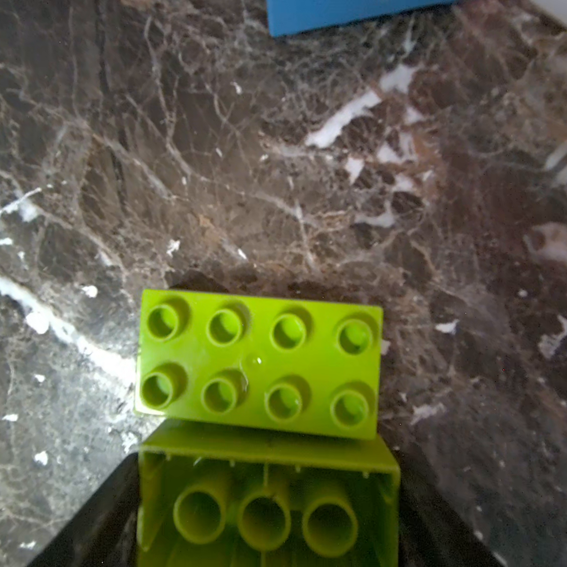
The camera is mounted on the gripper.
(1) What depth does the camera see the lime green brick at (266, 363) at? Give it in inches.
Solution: roughly 3.4 in
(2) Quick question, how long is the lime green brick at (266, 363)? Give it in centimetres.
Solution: roughly 6.2 cm
